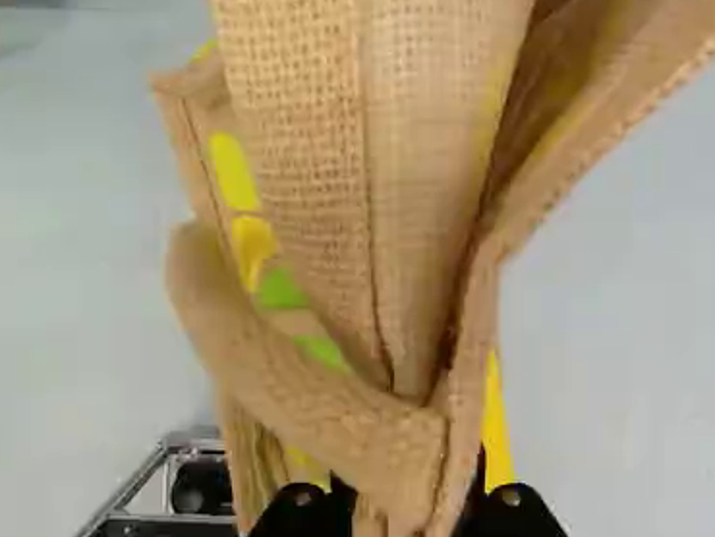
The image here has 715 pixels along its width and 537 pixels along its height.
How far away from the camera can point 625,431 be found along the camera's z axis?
0.95 m

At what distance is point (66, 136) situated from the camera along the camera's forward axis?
0.90 meters

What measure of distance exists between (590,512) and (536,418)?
271 millimetres

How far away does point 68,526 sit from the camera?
3.169 feet

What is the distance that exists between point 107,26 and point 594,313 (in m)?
1.07

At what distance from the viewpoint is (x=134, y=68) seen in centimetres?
88.9

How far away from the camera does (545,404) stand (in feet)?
3.09

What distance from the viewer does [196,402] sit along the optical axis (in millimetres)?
945

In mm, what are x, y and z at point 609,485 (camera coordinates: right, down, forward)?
(567, 491, 955)

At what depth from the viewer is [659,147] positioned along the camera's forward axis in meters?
0.90

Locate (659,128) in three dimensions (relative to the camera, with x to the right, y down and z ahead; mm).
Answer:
(614, -286, 901)

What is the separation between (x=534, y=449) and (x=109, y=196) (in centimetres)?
99.3

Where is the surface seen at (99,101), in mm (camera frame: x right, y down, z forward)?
(-459, -297, 895)

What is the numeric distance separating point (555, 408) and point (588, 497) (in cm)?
23.2

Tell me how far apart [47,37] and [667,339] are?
1.34 metres

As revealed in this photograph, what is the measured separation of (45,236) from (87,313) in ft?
0.52

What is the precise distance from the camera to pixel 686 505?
37.80 inches

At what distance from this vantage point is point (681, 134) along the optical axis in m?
0.90
